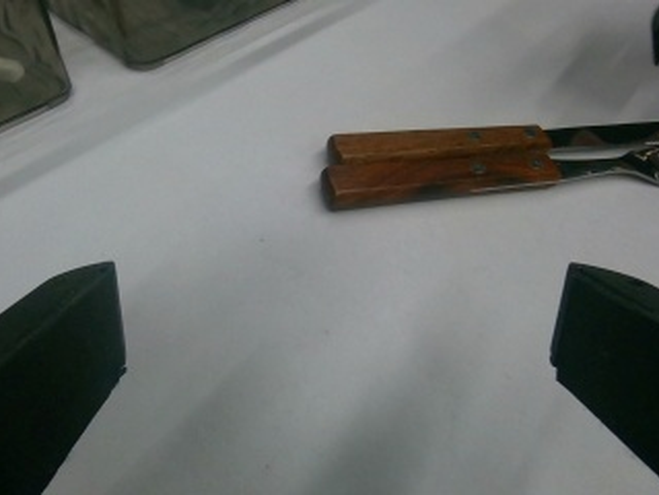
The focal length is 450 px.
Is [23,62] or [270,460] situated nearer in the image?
[270,460]

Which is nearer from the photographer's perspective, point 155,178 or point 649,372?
point 649,372

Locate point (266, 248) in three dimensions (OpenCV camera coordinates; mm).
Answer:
(-22, 0, 155)

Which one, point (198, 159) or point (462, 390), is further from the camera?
point (198, 159)

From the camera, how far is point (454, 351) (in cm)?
14.4

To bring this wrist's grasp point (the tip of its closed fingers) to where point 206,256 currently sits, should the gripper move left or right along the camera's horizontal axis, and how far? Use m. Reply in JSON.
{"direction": "left", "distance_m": 0.043}

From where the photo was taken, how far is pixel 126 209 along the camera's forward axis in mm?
155

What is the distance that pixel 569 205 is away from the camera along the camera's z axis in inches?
7.60

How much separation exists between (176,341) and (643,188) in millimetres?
206

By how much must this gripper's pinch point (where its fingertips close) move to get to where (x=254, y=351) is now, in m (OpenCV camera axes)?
(-0.024, 0.024, 0.019)

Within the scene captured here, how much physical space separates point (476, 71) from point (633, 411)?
210mm

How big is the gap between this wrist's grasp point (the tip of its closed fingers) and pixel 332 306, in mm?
34

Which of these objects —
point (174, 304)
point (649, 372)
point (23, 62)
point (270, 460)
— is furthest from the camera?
point (23, 62)

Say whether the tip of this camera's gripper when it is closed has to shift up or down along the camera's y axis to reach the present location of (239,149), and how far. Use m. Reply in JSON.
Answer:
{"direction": "up", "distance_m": 0.047}

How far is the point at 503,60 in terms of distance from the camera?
0.833ft

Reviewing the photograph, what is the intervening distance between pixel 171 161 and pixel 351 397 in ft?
0.36

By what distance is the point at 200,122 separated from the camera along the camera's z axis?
7.34 inches

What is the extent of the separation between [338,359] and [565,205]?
0.12 m

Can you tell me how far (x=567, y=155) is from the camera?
0.20m

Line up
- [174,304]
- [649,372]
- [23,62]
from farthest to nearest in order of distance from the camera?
[23,62] → [174,304] → [649,372]

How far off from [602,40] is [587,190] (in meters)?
0.15

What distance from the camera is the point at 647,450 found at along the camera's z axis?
0.237 ft

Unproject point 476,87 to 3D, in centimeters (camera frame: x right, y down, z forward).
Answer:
(7.5, -8.2, 23.4)

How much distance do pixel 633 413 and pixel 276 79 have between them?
0.19 metres

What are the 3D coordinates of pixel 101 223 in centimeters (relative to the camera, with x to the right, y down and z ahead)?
(-7.9, -0.8, 15.0)

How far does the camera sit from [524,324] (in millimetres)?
155

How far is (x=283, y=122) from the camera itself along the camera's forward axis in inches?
7.66
